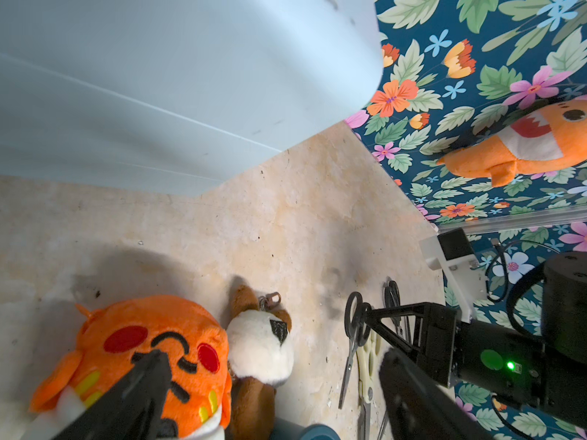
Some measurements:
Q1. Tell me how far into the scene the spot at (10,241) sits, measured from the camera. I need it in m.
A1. 0.123 m

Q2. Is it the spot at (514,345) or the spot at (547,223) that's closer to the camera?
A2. the spot at (514,345)

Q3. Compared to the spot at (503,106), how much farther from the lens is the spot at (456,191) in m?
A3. 0.242 m

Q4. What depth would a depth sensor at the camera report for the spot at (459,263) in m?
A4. 0.245 m

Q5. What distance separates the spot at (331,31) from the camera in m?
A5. 0.074 m

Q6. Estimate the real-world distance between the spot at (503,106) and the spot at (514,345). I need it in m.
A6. 0.432 m

